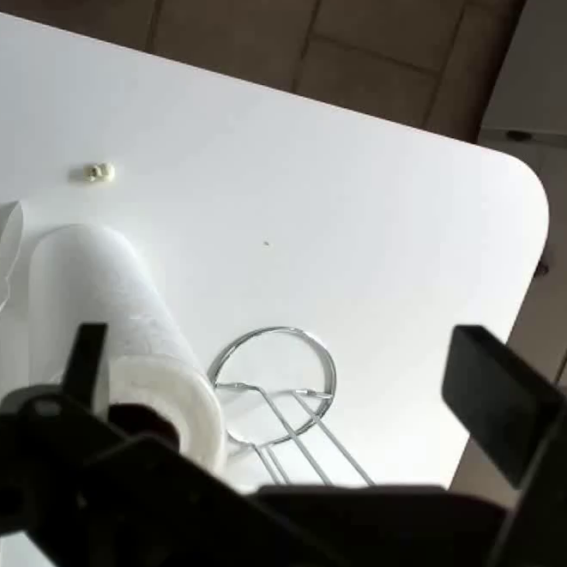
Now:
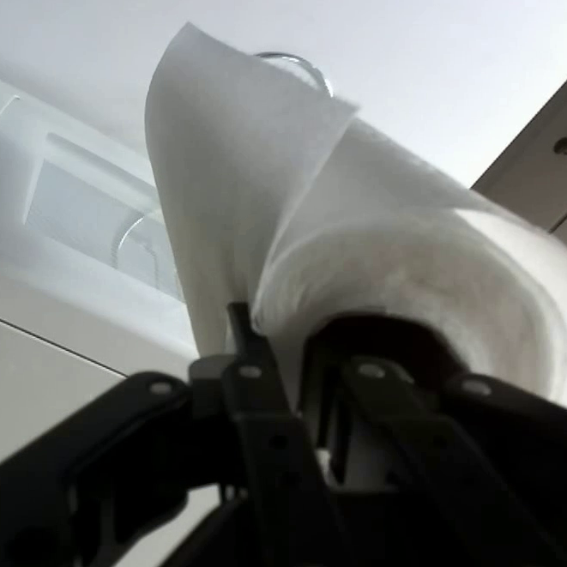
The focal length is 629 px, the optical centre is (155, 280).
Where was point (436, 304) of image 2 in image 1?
moved
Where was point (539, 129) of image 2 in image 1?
hidden
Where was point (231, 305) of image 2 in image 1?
on the gripper
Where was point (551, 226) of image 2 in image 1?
[565, 351]
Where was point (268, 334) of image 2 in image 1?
on the gripper
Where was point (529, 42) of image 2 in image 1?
[491, 243]
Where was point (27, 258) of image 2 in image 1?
out of view
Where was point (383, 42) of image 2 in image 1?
[357, 288]
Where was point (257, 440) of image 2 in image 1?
on the gripper
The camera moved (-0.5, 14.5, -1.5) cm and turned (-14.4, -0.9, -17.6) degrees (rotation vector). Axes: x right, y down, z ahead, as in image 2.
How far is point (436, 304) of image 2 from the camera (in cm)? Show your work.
Match in image 1: it moved, so can't triangulate
Depth ≈ 15.0 cm
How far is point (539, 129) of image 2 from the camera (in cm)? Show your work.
Match in image 1: hidden, so can't triangulate
Depth ≈ 114.6 cm
